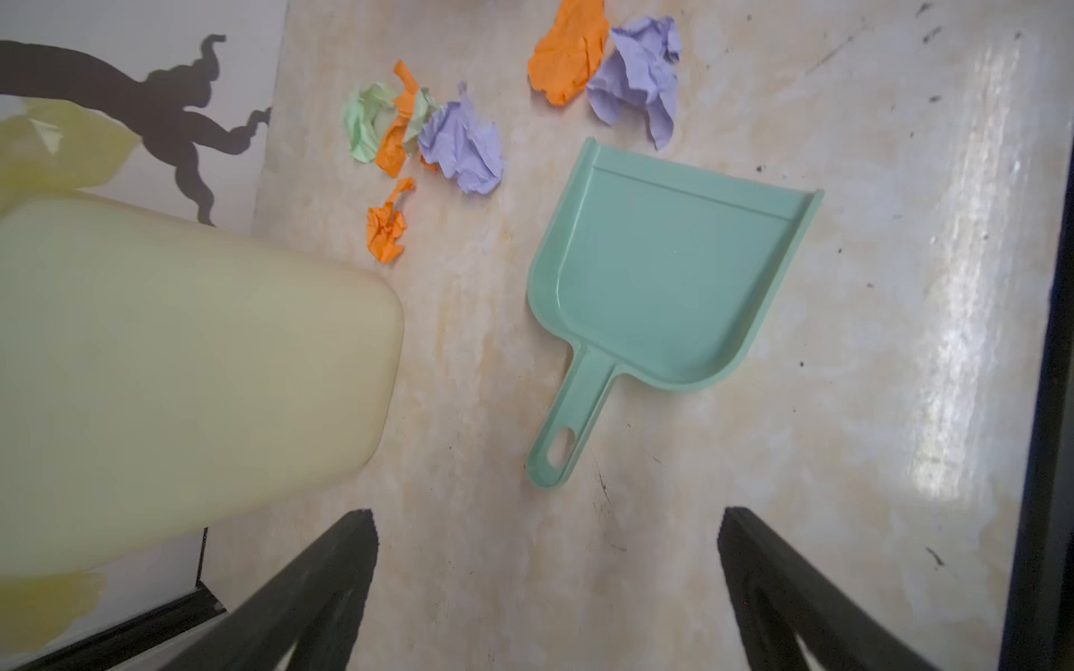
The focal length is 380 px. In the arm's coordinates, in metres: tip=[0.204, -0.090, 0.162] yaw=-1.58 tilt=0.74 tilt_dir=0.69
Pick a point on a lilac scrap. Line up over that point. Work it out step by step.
Lilac scrap: at (635, 78)
Where the gripper would land: (669, 428)
Error right in the image ≈ -0.007 m
Error up in the image ≈ 0.196 m
Image right, in the arm's axes = (cos(yaw), sin(yaw)) = (cos(-1.58), sin(-1.58)) = (-0.009, -1.000)
Image up, in the arm's axes = (-sin(yaw), cos(yaw)) = (1.000, -0.009)
Move = error right * image right + error up * image up = -0.007 * (-0.009, -1.000) + 0.196 * (1.000, -0.009) = (0.196, 0.005) m
Target = tip + move = (0.204, -0.090) + (0.196, 0.005) = (0.400, -0.085) m
Length of the move = sqrt(0.196^2 + 0.005^2) = 0.196 m
Lined up to begin with (within 0.02 m)? 0.196 >= 0.02, so no
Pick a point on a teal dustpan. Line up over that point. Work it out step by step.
Teal dustpan: at (669, 245)
Where the gripper would land: (669, 428)
Error right in the image ≈ 0.003 m
Error up in the image ≈ 0.108 m
Image right, in the arm's axes = (cos(yaw), sin(yaw)) = (cos(-1.58), sin(-1.58)) = (-0.009, -1.000)
Image up, in the arm's axes = (-sin(yaw), cos(yaw)) = (1.000, -0.009)
Move = error right * image right + error up * image up = 0.003 * (-0.009, -1.000) + 0.108 * (1.000, -0.009) = (0.108, -0.004) m
Target = tip + move = (0.204, -0.090) + (0.108, -0.004) = (0.312, -0.094) m
Length of the move = sqrt(0.108^2 + (-0.004)^2) = 0.108 m
Lined up to begin with (within 0.02 m)? 0.108 >= 0.02, so no
